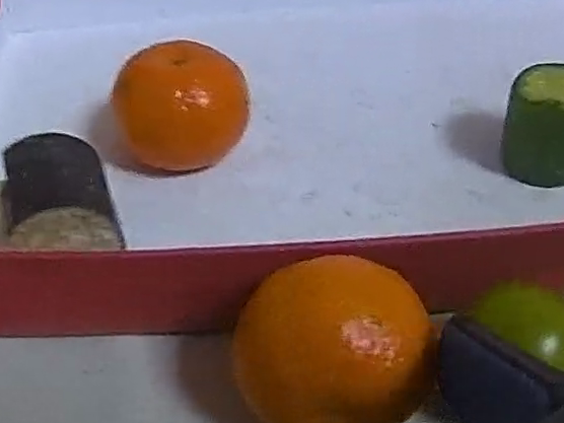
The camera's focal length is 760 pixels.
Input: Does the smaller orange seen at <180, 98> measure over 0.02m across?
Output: Yes.
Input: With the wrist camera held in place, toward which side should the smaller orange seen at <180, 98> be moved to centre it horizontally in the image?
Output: right
